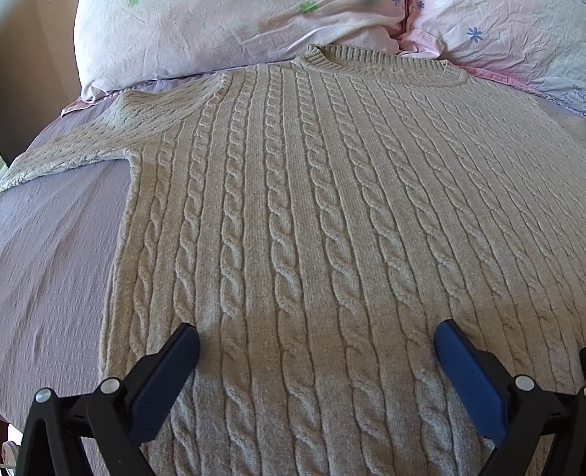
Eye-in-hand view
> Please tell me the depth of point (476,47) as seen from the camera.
11.0 inches
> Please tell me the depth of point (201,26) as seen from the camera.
11.1 inches
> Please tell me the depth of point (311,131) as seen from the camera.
8.1 inches
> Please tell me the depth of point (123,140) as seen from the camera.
8.9 inches
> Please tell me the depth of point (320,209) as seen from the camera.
6.3 inches
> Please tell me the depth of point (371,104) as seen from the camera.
9.2 inches
